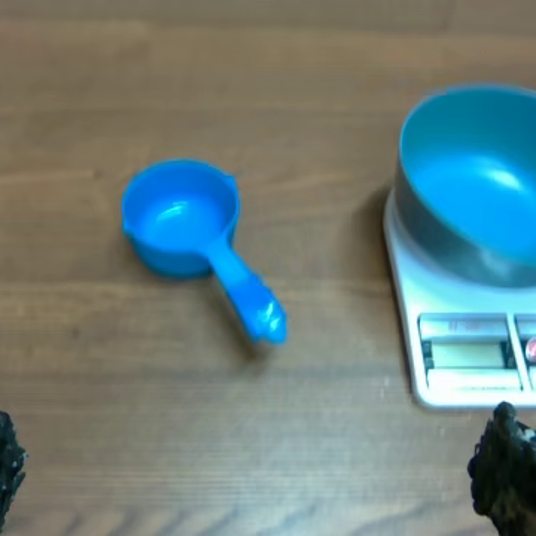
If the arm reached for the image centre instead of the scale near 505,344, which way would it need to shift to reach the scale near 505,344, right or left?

right

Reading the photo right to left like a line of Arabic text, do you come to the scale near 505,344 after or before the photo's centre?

before

